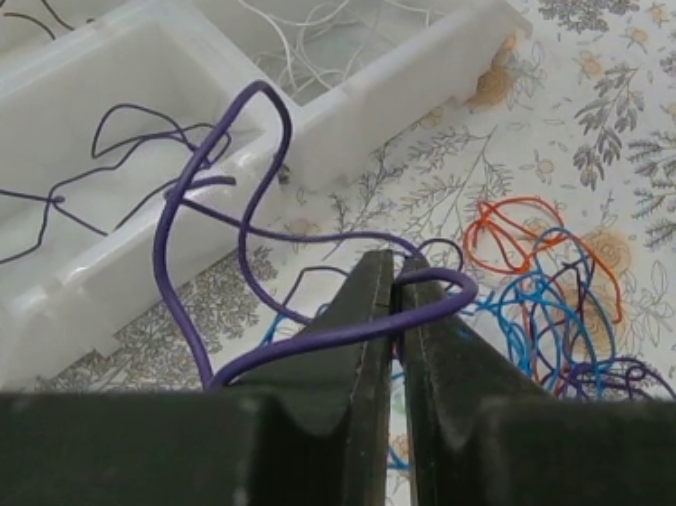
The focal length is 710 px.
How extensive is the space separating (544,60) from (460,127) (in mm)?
83

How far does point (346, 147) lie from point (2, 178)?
0.180 m

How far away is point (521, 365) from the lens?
87mm

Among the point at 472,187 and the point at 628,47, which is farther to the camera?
the point at 628,47

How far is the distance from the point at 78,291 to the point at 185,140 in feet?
0.458

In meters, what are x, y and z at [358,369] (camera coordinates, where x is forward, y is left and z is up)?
(0.090, -0.003, -0.014)

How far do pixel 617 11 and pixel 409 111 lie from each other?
0.185 m

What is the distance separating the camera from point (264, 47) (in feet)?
1.409

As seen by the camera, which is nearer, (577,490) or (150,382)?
(577,490)

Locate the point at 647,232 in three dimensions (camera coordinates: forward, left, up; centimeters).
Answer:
(38.7, -17.6, 1.1)

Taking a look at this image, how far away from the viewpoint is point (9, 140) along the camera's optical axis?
0.372m

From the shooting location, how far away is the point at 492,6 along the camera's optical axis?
0.376 m

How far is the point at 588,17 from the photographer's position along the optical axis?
1.534 feet

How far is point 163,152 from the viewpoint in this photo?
0.424 m

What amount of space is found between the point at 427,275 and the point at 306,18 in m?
0.352

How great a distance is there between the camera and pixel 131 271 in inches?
13.18

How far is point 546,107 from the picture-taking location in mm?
433

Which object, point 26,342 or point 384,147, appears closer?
point 26,342

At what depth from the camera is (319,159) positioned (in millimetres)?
379

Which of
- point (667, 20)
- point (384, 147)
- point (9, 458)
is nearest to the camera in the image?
point (9, 458)

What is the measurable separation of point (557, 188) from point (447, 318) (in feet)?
1.061

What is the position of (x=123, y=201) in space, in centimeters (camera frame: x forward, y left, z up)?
(41.1, 12.0, 3.0)

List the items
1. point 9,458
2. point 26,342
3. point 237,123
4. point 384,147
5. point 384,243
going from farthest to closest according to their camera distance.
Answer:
point 384,147, point 384,243, point 237,123, point 26,342, point 9,458
